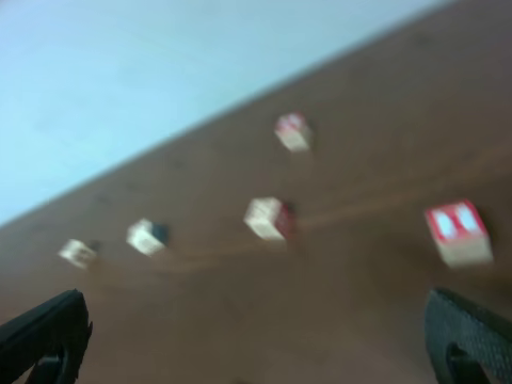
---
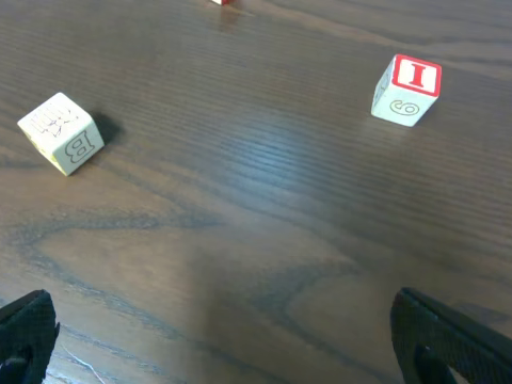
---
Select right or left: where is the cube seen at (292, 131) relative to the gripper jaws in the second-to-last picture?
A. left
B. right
B
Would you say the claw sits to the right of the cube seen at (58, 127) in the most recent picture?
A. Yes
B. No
A
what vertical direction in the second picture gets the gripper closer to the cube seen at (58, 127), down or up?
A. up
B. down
A
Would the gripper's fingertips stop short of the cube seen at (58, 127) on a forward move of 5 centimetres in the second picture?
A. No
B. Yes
B
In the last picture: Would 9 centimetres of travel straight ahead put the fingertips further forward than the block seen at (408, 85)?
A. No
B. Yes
A
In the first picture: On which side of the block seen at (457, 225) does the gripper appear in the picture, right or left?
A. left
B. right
A
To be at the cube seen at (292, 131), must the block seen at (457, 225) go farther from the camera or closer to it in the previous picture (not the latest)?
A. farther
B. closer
A
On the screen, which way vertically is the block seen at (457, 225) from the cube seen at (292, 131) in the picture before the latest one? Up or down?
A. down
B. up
A
